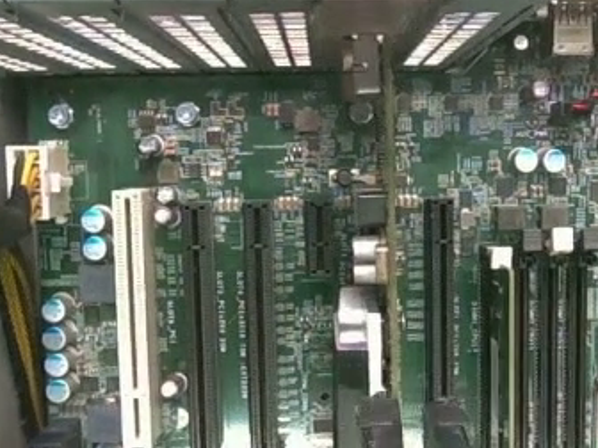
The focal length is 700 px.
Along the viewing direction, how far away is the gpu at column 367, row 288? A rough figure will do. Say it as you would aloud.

Twenty centimetres.

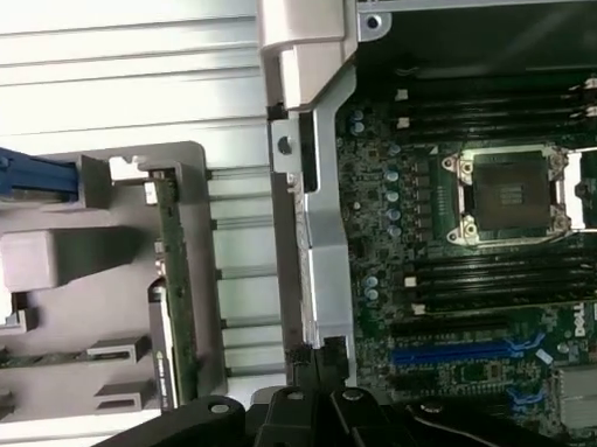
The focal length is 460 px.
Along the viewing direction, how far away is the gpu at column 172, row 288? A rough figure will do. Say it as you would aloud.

Twenty-nine centimetres.

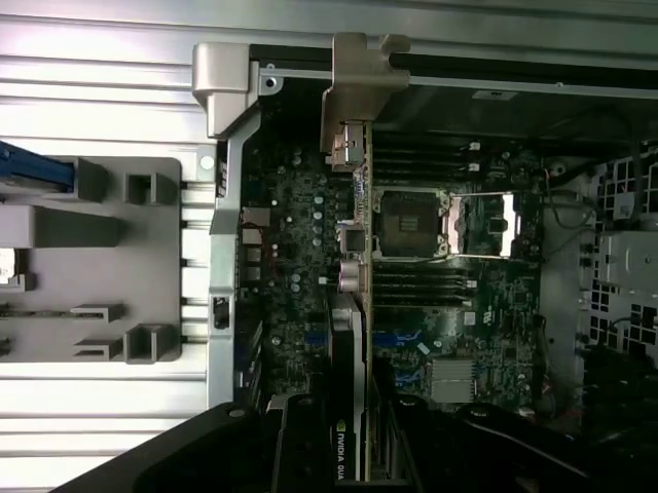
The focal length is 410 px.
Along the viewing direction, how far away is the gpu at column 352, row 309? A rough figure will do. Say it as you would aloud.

Fifteen centimetres.

